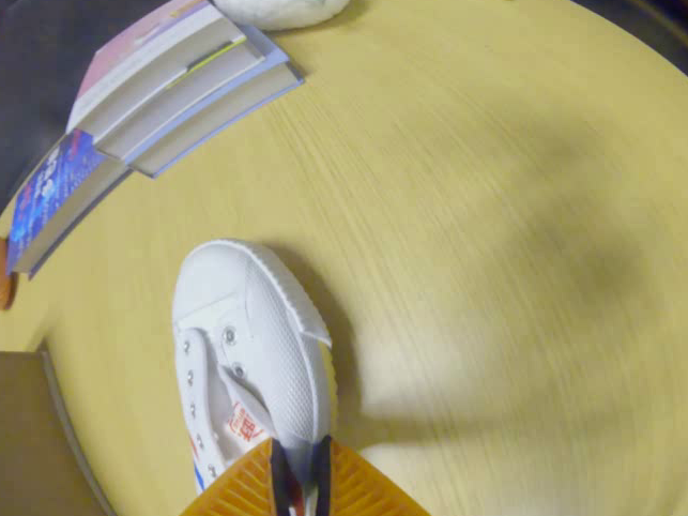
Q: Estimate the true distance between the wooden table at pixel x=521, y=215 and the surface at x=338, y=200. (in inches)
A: 4.2 inches
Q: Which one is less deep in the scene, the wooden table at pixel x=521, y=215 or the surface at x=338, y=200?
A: The wooden table at pixel x=521, y=215
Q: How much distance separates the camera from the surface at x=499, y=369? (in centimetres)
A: 16.0 centimetres
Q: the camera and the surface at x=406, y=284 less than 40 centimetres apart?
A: Yes
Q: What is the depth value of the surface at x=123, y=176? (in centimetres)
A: 29.9 centimetres
